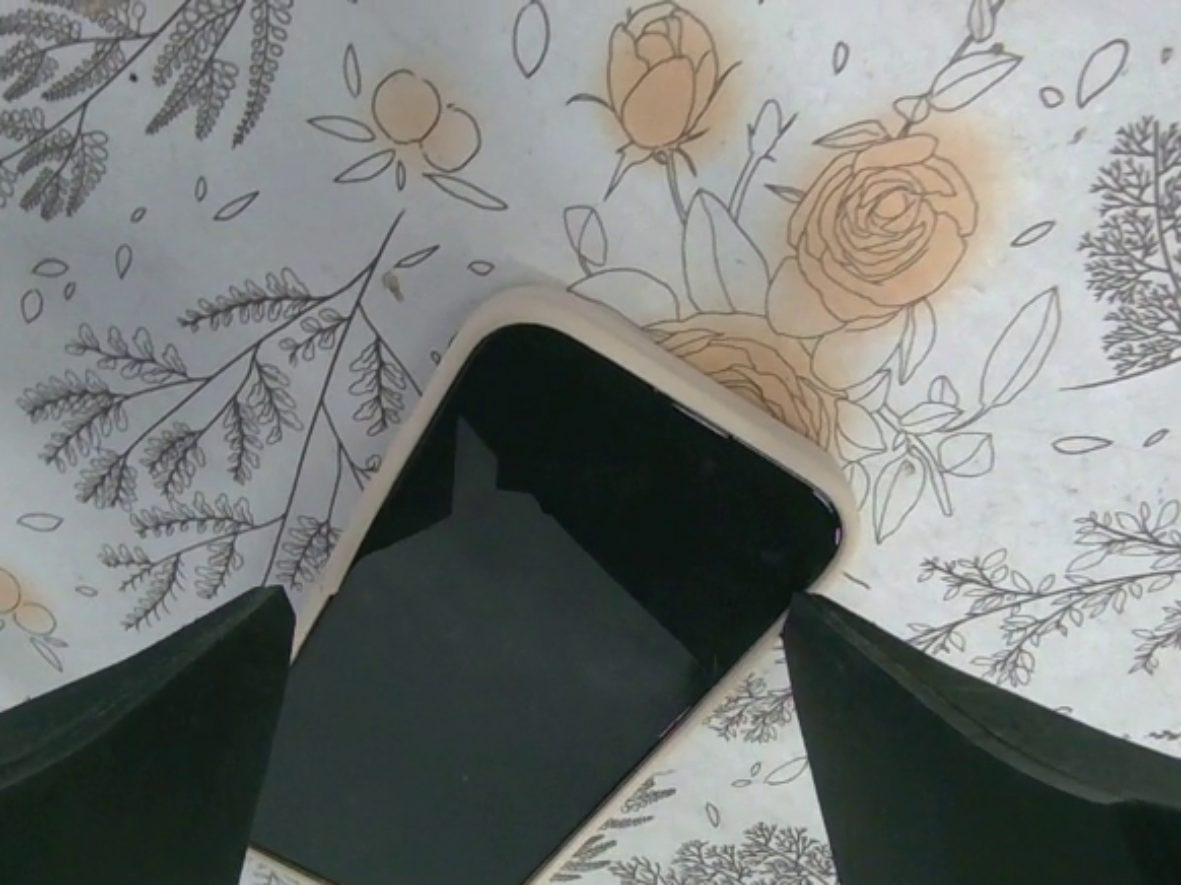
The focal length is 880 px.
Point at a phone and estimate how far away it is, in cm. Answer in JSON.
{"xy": [601, 518], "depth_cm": 14.8}
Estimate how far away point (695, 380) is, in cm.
13.9
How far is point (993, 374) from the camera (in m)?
0.140
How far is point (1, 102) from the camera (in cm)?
13.9
